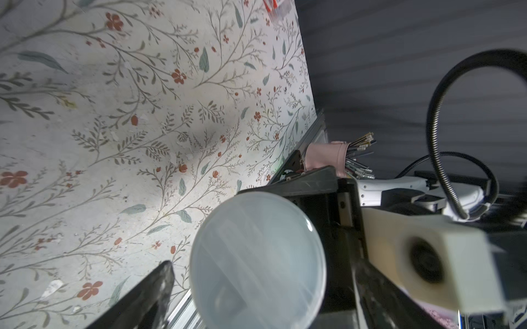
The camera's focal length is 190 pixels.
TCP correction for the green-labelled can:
0.3 cm to the left / 0.1 cm up
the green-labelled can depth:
9.8 cm
